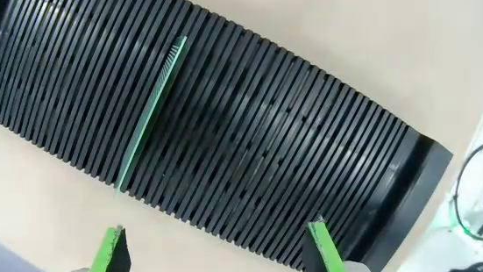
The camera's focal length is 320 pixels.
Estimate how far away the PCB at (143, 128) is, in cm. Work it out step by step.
True size ≈ 14.6 cm
Opposite edges: (116, 189), (184, 37)
Apparent size = √((184 - 116)² + (189 - 37)²) = 167 px
Depth = focal length × true size / apparent size = 320 × 14.6 / 167 = 28.0 cm
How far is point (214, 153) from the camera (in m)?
0.27
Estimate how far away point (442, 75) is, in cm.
27.3
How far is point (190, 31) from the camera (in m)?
0.25
